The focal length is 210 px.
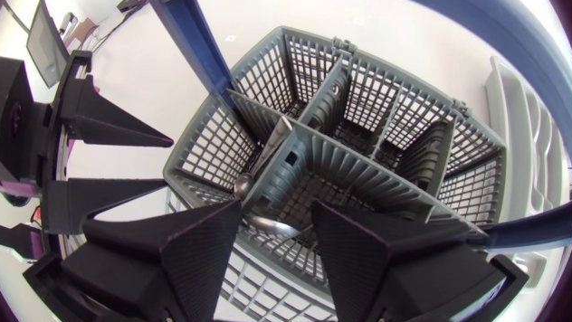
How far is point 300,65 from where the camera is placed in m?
0.18

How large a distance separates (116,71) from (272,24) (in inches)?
17.16

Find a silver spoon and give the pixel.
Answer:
(271,149)

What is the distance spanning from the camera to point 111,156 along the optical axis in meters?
0.29

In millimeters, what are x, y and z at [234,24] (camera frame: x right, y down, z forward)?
(-98, -264, 328)

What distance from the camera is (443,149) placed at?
123mm

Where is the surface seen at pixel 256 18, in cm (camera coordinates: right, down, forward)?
(-5.5, -27.3, 32.5)

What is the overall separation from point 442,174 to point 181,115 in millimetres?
326

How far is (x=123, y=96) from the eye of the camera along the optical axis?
328mm

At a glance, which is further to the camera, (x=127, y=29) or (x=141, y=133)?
(x=127, y=29)

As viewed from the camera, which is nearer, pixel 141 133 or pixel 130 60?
pixel 141 133

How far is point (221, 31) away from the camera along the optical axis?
32.8cm

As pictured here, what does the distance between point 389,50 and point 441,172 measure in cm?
24.2

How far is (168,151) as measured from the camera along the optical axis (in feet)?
0.87

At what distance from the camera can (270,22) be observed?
1.034ft

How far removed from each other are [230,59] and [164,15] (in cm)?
25.2

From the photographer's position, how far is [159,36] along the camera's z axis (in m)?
0.37

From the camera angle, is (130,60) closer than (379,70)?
No

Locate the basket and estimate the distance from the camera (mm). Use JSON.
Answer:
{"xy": [377, 80], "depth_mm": 147}
